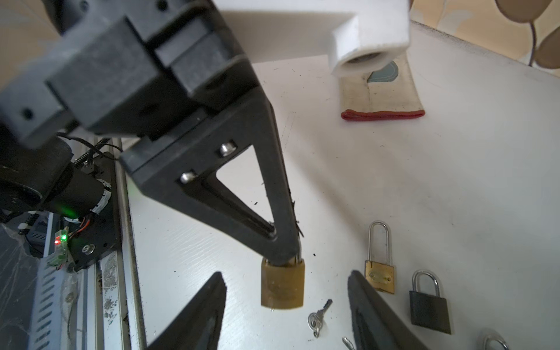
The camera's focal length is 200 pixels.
In the wrist camera view, aligning the jaws with the silver key near (316, 316) takes a move of 33 millimetres right and 141 millimetres down.
From the fingertips, the distance to the brass padlock near (283, 280) comes to 14 millimetres.
In the gripper's forward direction, the gap from the tips to the silver key near (316, 316) measures 61 millimetres.
